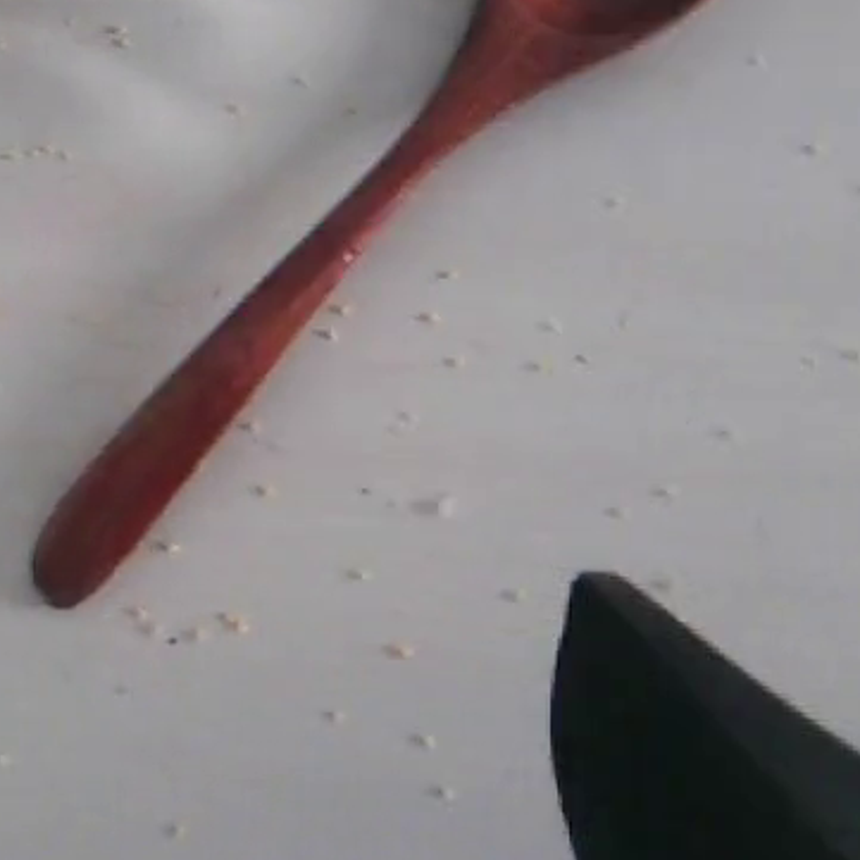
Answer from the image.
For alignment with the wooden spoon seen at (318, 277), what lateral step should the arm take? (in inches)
0.4 inches to the right, more or less.
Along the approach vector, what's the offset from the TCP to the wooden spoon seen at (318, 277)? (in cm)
Approx. 9.4 centimetres.
